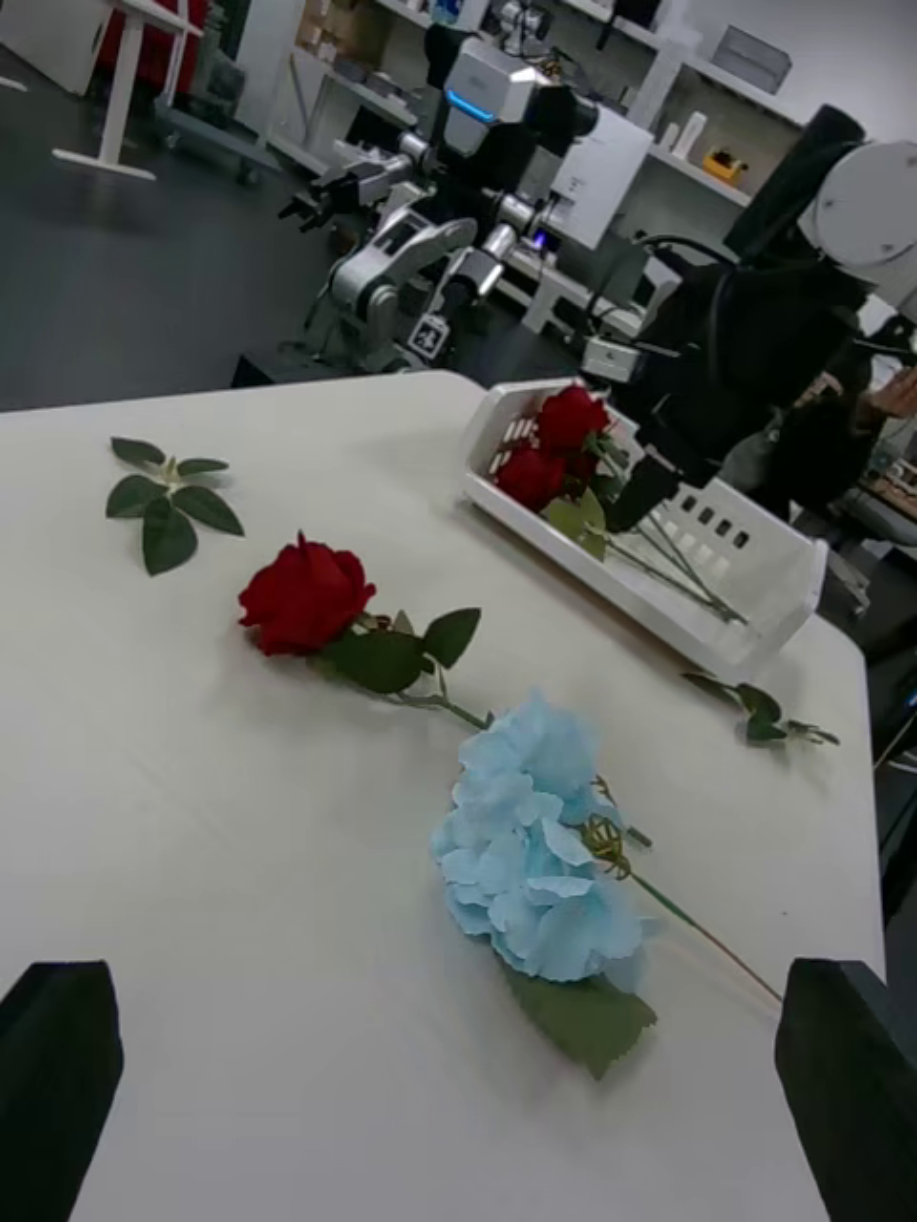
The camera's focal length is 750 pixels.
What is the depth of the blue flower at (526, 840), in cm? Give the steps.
True size ≈ 14.0 cm
Opposite edges: (495, 720), (564, 984)
Apparent size = √((564 − 495)² + (984 − 720)²) = 273 px
Distance from the camera = focal length × true size ÷ apparent size = 750 × 14.0 ÷ 273 = 38.5 cm
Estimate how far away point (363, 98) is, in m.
5.742
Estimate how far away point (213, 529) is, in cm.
54.6
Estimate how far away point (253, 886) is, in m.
0.343
